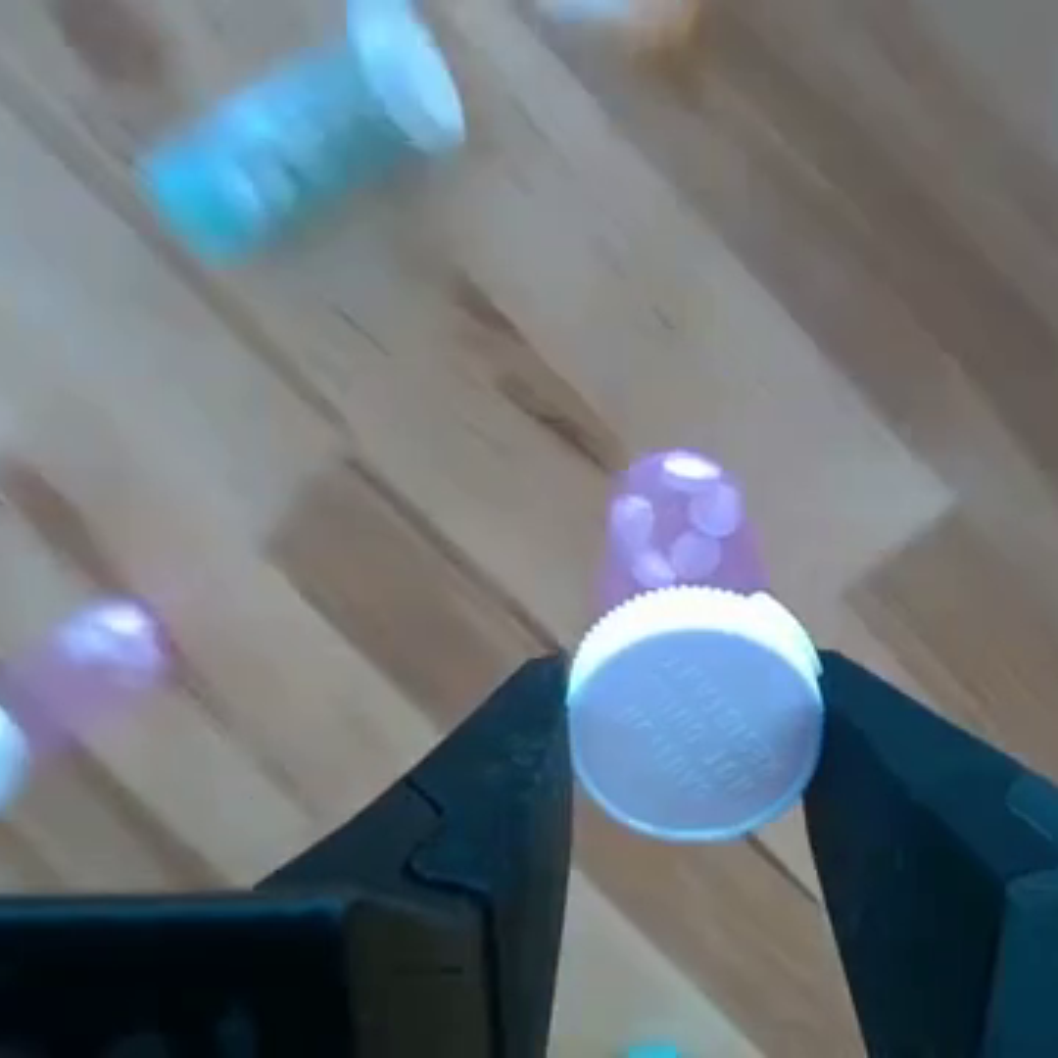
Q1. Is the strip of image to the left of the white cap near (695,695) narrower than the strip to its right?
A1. no

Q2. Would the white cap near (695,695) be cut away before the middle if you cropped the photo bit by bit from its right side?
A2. yes

